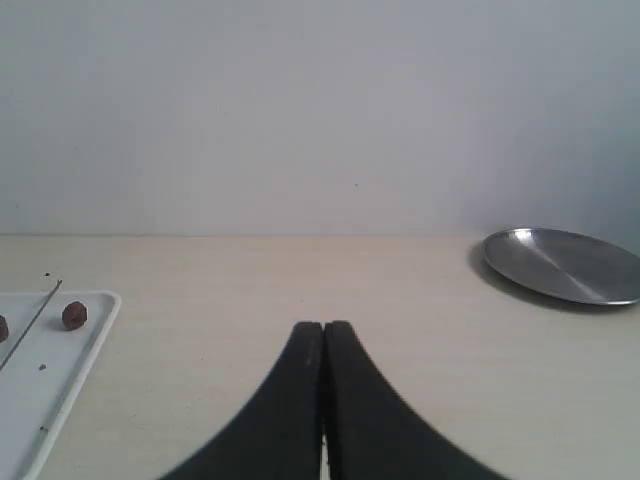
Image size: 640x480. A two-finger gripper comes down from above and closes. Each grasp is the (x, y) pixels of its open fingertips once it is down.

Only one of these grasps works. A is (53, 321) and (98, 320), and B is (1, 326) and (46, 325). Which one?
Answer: A

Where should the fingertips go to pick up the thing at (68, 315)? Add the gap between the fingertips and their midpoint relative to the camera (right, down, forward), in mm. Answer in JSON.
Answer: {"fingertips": [[51, 327], [100, 315]], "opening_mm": 42, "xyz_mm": [-230, 96, 472]}

